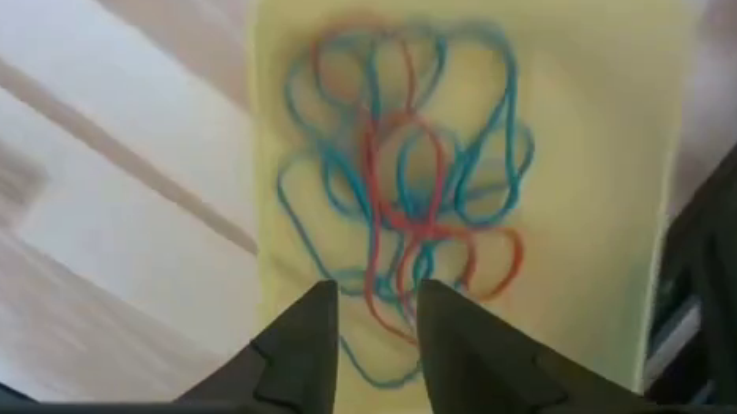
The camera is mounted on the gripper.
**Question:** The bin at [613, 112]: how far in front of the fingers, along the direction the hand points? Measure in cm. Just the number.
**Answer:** 12.9

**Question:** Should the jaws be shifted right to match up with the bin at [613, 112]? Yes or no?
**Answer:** Yes

